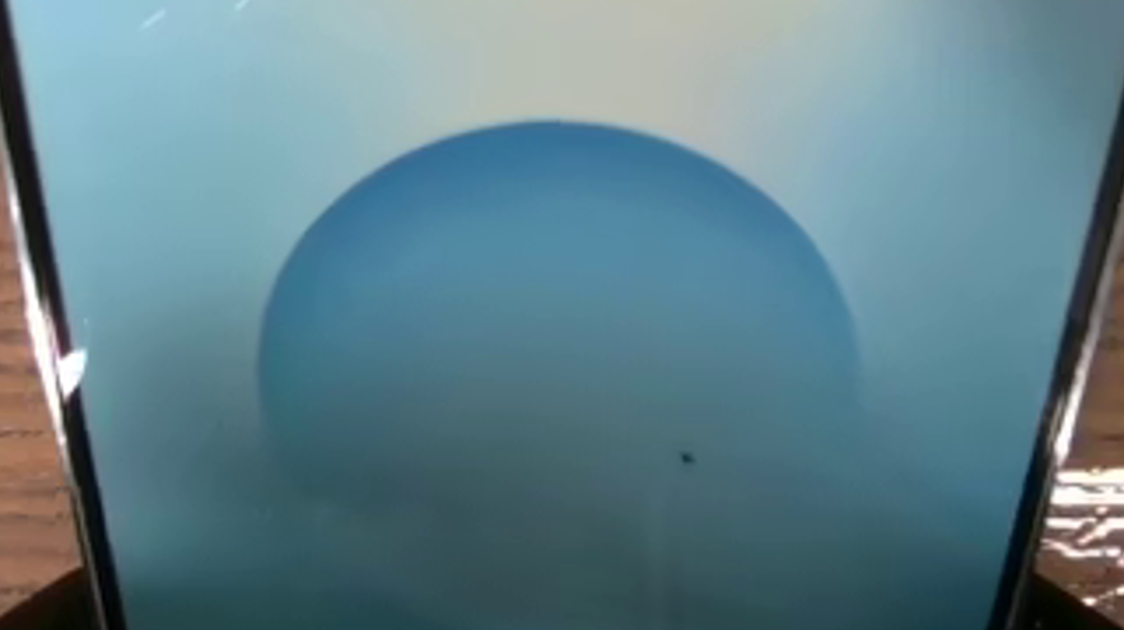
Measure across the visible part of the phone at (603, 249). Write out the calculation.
True span ≈ 6.9 cm
Edge pixels: (18, 236), (1107, 261)
Span in the image = √((1107 − 18)² + (261 − 236)²) = 1089 px
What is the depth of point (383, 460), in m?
0.077
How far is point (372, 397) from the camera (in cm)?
7.5
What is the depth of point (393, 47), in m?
0.065
